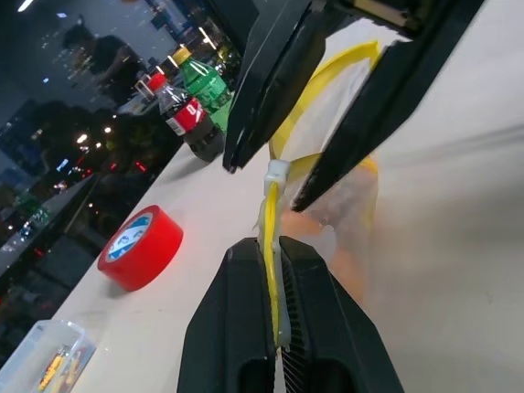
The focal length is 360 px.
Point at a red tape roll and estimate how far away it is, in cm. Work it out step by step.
Position in the image: (144, 245)
Opposite edges: (115, 280), (168, 217)
Size in pixels = sqrt((168 - 115)**2 + (280 - 217)**2) = 82 px
True size ~ 9.7 cm
Distance from the camera = focal length * true size / size in pixels = 360 * 9.7 / 82 = 42.6 cm
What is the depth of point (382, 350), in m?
0.062
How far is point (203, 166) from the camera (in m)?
0.589
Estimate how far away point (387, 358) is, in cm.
6.1
